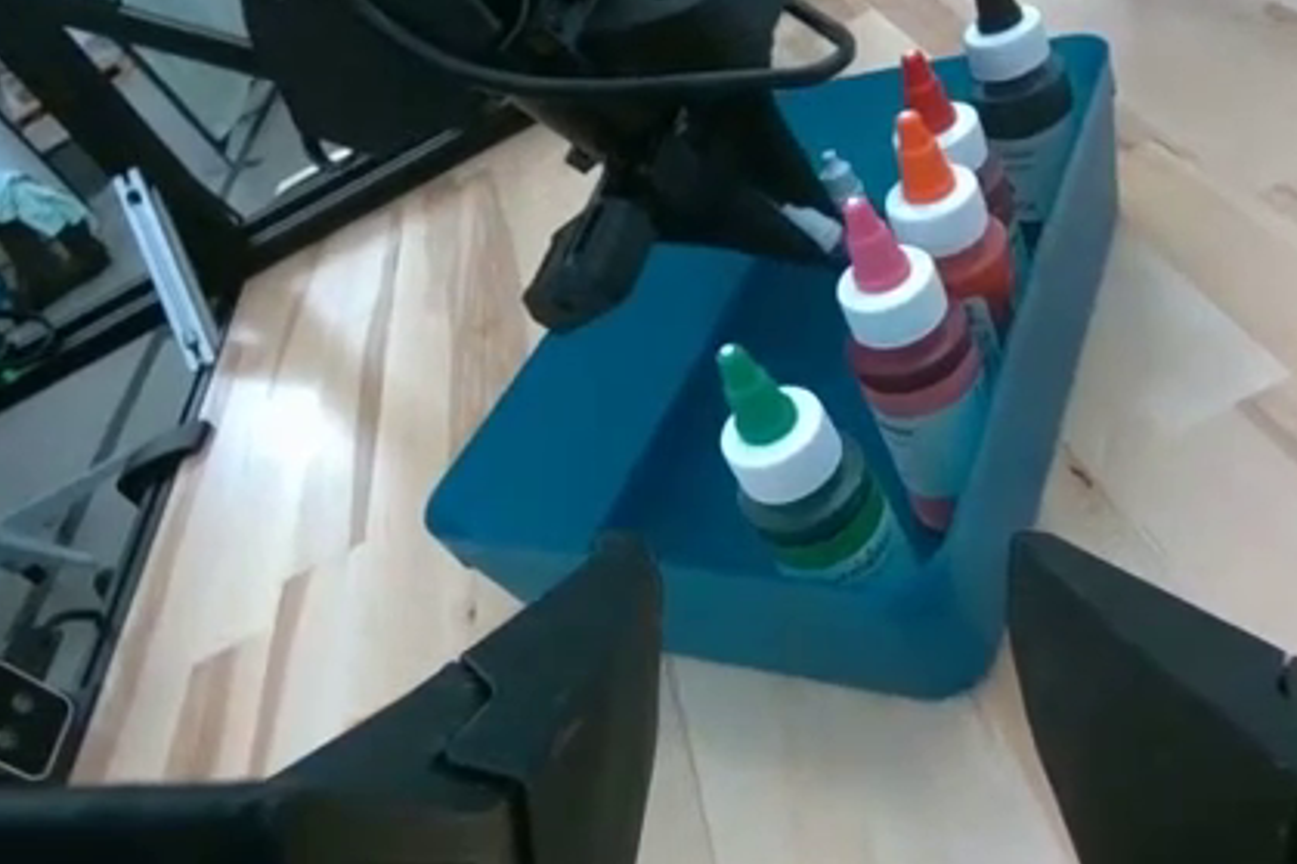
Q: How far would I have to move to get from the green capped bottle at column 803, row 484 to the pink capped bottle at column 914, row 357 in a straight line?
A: around 52 millimetres
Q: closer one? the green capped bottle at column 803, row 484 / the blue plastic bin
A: the green capped bottle
